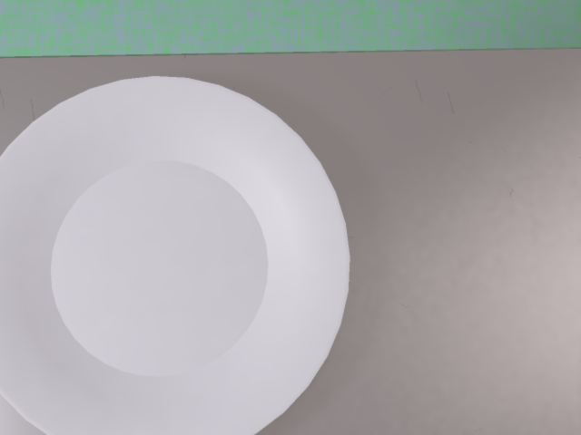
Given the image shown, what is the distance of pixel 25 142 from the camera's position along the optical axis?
57.6cm

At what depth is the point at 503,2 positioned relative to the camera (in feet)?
5.289

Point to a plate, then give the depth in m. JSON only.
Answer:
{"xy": [164, 263], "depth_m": 0.579}

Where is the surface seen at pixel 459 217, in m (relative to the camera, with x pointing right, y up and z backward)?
(0.118, 0.000, -0.587)

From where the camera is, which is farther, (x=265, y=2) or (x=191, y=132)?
(x=265, y=2)

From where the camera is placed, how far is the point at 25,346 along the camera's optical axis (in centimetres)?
56.1

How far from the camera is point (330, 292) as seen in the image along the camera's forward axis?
55.9 centimetres

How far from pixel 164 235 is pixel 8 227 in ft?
0.345

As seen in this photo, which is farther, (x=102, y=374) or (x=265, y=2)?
(x=265, y=2)

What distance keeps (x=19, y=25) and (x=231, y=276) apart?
1210 mm

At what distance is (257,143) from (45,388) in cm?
21.5

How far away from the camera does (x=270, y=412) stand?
54.4 cm

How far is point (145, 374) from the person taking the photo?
0.567m

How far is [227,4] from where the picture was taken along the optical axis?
161.6 centimetres

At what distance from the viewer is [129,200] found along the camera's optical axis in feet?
1.926

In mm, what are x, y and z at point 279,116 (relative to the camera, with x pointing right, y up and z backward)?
(-8, 72, -600)

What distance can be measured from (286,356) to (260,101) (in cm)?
18.2

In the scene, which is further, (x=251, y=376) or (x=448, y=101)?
(x=448, y=101)
